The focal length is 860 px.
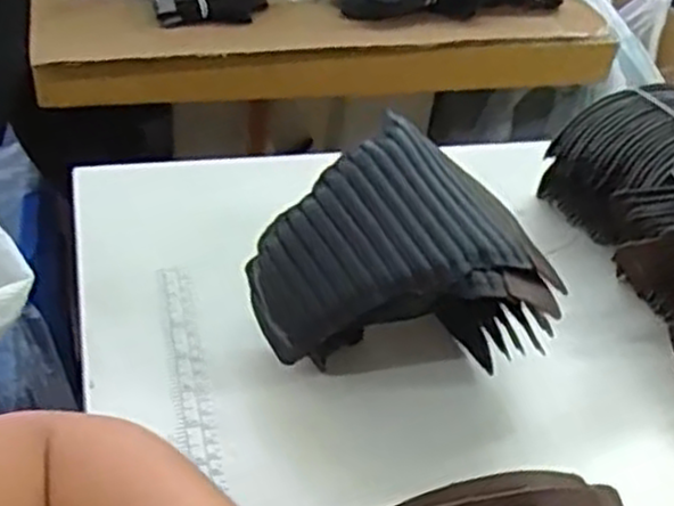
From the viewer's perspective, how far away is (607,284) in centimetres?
59.4

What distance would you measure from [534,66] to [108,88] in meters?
0.39

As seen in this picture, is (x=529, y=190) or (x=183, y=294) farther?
(x=529, y=190)

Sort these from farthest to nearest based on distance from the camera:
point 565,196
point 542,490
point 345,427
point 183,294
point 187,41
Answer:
point 187,41, point 565,196, point 183,294, point 345,427, point 542,490

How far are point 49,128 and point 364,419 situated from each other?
67.4 centimetres

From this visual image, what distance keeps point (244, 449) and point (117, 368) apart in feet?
0.40

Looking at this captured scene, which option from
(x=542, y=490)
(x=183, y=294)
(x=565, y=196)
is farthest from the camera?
(x=565, y=196)

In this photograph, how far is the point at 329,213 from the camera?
46.2cm

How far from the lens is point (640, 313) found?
1.896 feet

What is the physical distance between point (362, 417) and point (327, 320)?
0.259ft

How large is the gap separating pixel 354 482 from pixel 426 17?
18.78 inches

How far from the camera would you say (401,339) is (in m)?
0.53

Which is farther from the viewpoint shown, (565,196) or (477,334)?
(565,196)

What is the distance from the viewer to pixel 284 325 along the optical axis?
46.8 cm

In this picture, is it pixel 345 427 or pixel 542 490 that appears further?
pixel 345 427

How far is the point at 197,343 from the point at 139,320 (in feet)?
0.16

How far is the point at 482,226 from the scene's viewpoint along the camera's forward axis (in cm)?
46.7

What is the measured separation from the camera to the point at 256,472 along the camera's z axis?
0.47 m

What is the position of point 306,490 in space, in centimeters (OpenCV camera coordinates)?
(-1.6, 12.8, 46.6)

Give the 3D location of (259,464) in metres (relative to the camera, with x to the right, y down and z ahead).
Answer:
(-0.043, 0.116, 0.475)

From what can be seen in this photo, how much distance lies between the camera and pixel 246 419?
490 millimetres

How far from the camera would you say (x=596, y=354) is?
54.4cm

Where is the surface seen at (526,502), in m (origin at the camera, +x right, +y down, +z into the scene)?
(0.092, 0.121, 0.420)
